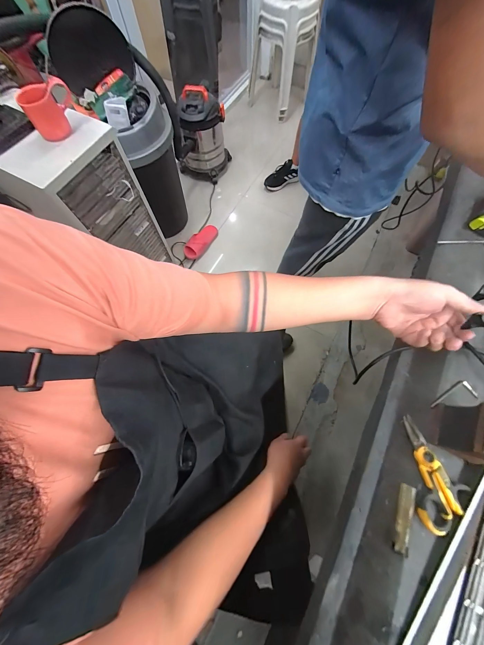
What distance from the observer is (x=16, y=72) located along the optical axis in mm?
671

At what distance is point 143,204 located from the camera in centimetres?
97.9

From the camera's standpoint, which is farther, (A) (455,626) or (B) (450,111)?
(B) (450,111)

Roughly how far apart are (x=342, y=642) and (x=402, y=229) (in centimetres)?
159.5

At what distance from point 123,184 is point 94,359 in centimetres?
86.6

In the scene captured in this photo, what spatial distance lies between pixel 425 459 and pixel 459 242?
0.427 m

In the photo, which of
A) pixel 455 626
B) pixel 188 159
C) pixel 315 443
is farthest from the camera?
pixel 188 159

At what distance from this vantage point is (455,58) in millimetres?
261

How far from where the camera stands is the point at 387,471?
1.149 ft

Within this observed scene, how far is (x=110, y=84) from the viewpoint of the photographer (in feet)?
3.055

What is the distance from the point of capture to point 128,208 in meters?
0.917

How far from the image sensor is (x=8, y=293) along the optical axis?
0.555 ft

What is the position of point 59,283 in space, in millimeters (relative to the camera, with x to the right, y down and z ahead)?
(-146, -31, 192)

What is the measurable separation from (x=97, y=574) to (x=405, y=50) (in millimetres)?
690

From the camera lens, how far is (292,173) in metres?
1.477

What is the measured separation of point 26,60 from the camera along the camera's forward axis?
99.3 centimetres

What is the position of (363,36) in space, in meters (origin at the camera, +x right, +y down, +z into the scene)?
(0.173, -0.408, 0.343)

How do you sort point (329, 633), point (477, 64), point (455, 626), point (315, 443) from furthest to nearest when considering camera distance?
point (315, 443) > point (329, 633) > point (477, 64) > point (455, 626)

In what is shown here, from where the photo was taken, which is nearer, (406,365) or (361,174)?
(406,365)

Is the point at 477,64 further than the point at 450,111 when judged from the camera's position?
No

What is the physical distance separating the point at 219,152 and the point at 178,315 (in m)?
1.571

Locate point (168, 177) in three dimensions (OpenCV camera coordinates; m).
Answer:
(-0.338, -0.662, 1.100)

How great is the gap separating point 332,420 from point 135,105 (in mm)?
1464
